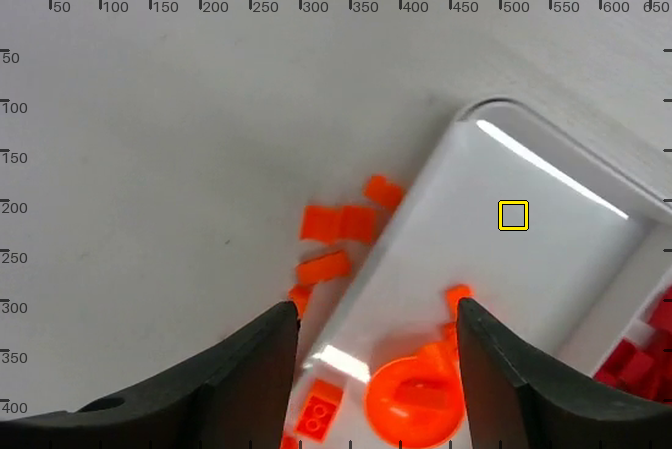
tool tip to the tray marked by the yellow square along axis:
3 inches
